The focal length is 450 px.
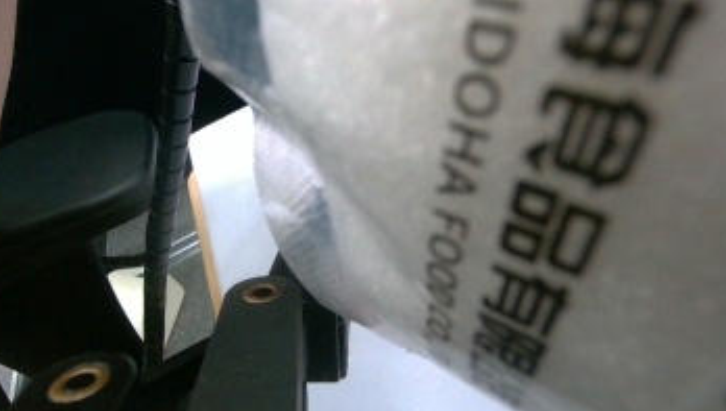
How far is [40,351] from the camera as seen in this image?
0.896ft

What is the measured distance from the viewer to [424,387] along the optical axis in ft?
0.648

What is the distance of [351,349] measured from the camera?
0.219 m

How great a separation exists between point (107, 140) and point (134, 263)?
44.05 inches

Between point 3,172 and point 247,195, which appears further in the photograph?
point 247,195

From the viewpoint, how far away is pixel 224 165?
0.337 m

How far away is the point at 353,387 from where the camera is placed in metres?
0.208

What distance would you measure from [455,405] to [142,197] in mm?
174

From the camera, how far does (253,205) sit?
30.2 centimetres

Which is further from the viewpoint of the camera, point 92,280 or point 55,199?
point 92,280

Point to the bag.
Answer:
[562,157]

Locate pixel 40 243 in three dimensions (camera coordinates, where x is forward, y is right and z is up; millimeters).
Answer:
(210, -147, -17)

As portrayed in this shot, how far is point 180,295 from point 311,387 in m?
1.109

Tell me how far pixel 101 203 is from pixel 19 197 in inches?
1.58

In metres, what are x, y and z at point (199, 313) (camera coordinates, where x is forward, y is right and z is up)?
(1.159, -0.413, -0.274)

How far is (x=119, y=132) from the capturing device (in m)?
0.251

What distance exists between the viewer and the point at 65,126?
0.852 feet

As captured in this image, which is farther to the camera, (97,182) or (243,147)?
(243,147)
